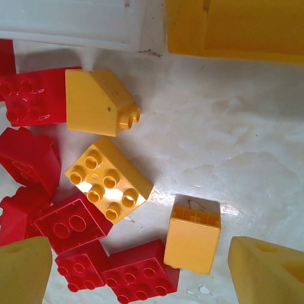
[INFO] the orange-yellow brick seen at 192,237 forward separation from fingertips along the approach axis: 2 in
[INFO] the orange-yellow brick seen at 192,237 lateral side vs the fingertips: right
